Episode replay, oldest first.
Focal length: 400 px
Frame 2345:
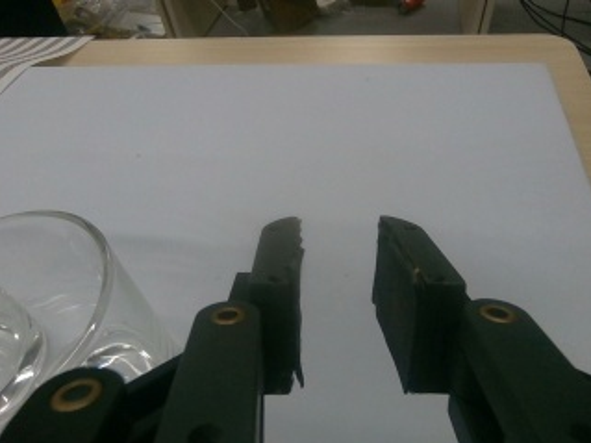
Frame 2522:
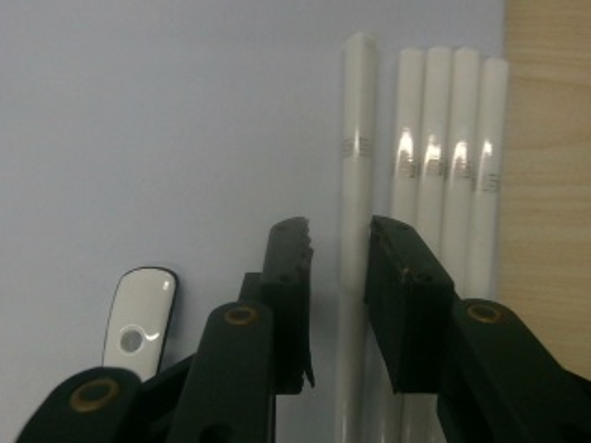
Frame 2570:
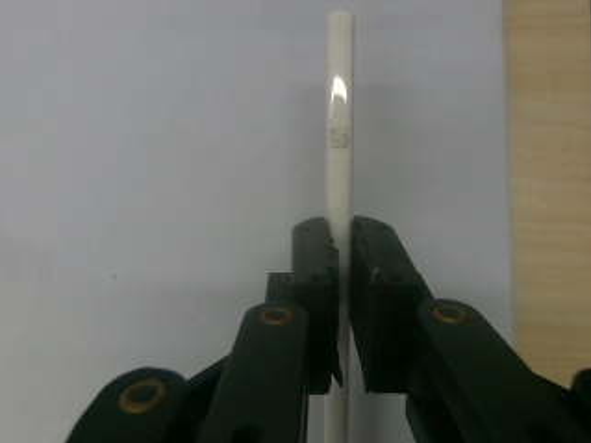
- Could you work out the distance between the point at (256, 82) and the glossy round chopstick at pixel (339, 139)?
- 0.060 metres
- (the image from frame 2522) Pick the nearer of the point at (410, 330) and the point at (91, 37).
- the point at (410, 330)
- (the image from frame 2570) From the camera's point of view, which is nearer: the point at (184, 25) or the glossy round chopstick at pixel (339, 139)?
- the glossy round chopstick at pixel (339, 139)
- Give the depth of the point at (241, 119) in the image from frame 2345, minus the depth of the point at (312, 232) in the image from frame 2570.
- 0.206 metres
